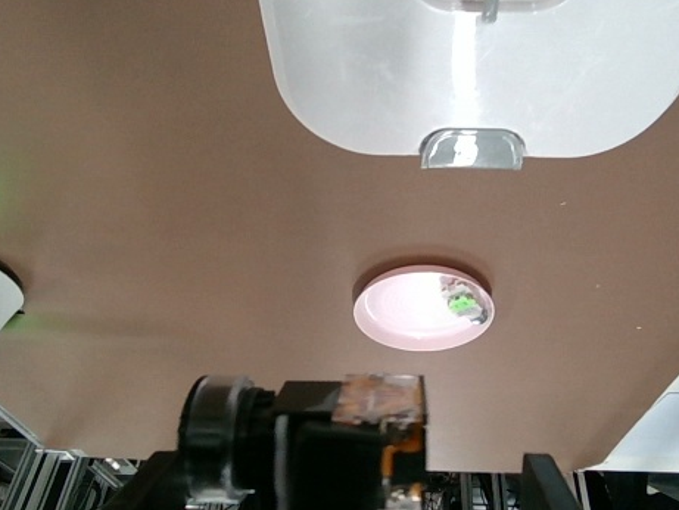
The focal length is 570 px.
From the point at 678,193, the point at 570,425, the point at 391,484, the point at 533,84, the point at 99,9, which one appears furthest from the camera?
the point at 570,425

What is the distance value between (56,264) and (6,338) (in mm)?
246

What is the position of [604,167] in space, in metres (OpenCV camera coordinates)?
(0.262, -0.087, 0.545)

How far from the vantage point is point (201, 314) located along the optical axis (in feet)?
2.64

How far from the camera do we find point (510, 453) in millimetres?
1139

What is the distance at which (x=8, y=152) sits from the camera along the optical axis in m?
0.60

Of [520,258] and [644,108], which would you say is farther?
[520,258]

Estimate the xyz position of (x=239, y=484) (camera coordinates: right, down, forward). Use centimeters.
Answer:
(-2.7, 6.3, 15.9)

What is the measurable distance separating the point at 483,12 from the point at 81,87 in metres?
0.39

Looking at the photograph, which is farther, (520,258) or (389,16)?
(520,258)

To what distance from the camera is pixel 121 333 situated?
864 millimetres

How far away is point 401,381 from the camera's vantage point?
0.18 meters

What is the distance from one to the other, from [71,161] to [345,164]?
277 mm

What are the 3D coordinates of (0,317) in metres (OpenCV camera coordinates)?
(-0.431, 0.081, 0.762)

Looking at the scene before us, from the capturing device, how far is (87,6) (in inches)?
18.46

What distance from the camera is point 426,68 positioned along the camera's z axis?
312 millimetres

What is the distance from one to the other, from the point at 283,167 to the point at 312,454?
455mm

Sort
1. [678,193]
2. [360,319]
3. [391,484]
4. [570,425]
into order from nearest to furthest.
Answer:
1. [391,484]
2. [678,193]
3. [360,319]
4. [570,425]

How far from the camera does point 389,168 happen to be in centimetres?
57.1

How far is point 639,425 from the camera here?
1.02m

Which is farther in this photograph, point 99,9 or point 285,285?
point 285,285

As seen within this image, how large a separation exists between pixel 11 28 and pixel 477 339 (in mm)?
641

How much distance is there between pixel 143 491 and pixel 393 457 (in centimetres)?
6.6
